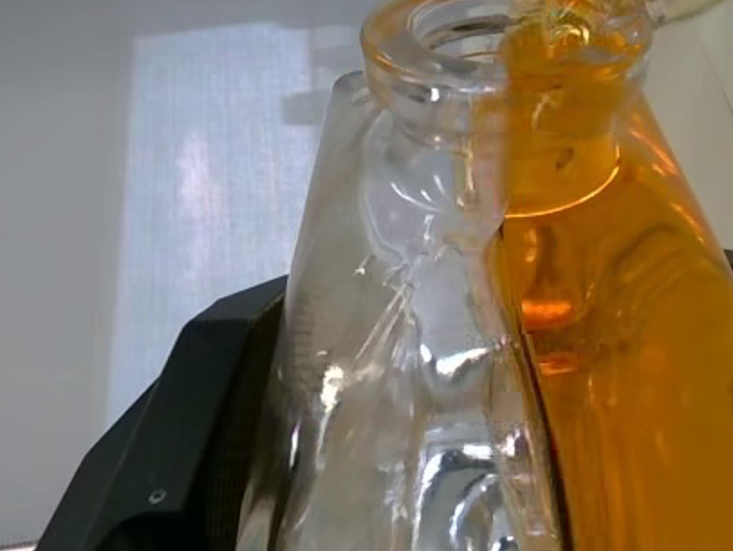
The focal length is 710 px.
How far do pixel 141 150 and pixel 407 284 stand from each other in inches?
32.51

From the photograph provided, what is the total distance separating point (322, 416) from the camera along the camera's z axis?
0.232 feet

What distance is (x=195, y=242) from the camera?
2.729 feet

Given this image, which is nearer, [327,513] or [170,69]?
[327,513]

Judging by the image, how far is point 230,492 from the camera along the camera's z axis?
69 millimetres

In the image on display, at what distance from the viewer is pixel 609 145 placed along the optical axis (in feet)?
0.260

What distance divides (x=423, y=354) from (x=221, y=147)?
2.717 feet

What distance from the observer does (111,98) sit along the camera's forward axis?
2.778 feet

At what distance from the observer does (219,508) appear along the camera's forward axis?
0.067 metres

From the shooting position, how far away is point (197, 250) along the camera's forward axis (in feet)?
2.723

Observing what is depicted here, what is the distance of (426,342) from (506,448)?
13 mm

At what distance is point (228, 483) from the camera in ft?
0.224

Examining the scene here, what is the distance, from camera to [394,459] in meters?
0.067

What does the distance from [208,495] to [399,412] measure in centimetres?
1.8

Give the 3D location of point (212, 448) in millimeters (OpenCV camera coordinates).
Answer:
(-14, 15, 67)

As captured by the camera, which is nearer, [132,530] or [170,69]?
[132,530]

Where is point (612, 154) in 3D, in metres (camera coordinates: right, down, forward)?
(0.028, -0.014, 0.079)

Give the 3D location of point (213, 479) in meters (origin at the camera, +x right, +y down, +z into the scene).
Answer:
(-0.013, 0.018, 0.067)

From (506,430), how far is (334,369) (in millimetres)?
18

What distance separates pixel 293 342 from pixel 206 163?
2.665ft
